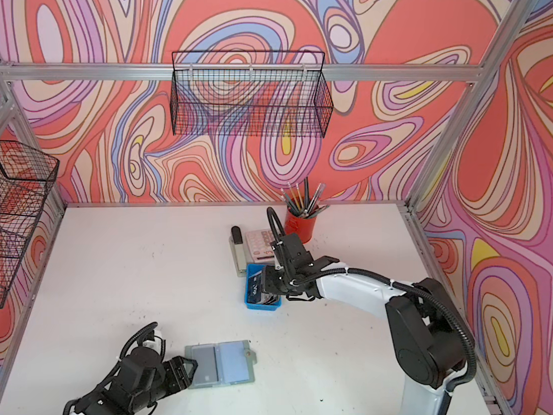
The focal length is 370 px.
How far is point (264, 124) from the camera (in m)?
1.073
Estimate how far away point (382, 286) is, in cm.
58.1
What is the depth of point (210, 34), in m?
0.890
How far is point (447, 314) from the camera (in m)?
0.529
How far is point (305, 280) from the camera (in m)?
0.715
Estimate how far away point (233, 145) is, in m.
1.123
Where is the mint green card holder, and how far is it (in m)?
(223, 363), 0.885 m
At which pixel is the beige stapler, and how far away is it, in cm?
(237, 233), 109.3 cm
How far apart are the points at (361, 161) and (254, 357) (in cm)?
70.0
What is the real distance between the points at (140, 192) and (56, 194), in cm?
27.0
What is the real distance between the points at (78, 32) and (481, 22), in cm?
94.3
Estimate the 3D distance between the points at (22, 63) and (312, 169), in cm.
86.0
